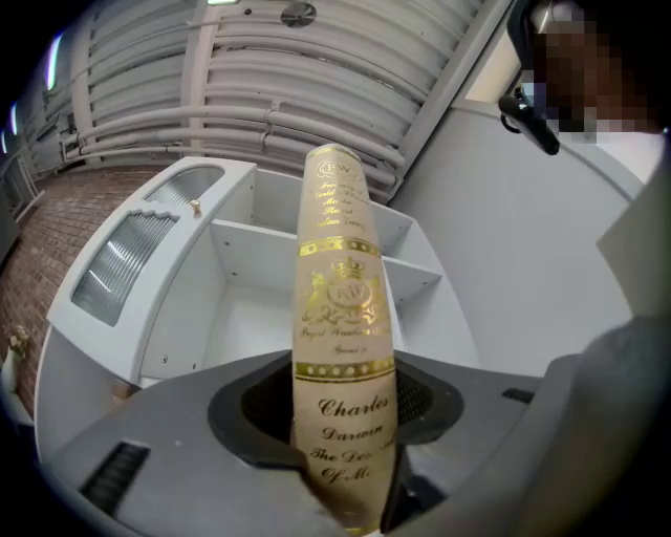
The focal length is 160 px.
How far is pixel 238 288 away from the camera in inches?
18.52

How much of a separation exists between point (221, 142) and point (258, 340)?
1.51 meters

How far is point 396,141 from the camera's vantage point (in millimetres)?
1224

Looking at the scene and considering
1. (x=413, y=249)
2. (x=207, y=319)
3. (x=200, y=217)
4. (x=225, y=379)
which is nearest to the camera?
(x=225, y=379)

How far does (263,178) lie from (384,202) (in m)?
1.12

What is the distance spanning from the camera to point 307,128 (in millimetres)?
882

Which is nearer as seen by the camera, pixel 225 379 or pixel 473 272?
pixel 225 379

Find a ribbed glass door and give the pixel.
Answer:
(131, 263)

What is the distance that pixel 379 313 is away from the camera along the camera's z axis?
0.07 meters

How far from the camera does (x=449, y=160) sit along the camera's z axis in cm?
87.4

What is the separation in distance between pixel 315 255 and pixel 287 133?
1370 mm

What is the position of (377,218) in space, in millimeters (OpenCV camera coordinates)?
(183, -223, 657)

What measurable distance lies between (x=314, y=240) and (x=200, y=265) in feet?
1.23

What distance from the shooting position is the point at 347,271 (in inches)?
2.65

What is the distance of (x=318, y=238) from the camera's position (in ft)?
0.24

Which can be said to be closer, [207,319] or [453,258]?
[207,319]

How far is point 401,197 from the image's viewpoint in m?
1.36

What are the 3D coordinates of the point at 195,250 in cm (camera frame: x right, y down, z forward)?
(-29.9, -4.2, 27.2)
